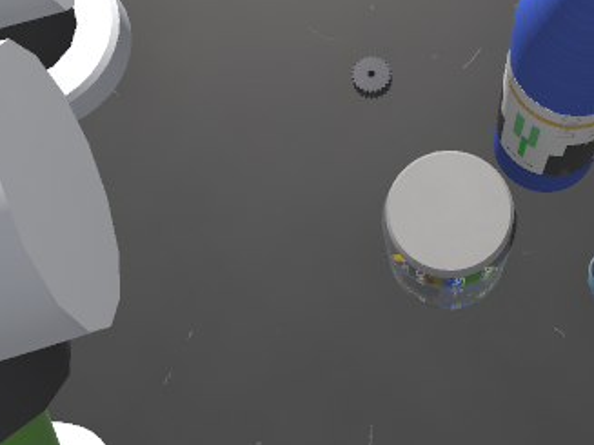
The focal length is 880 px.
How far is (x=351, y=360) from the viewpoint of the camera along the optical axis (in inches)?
23.81

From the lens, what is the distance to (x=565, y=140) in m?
0.508

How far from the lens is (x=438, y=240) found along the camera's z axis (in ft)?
1.638

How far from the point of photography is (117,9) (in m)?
0.663

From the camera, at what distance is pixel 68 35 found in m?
0.650
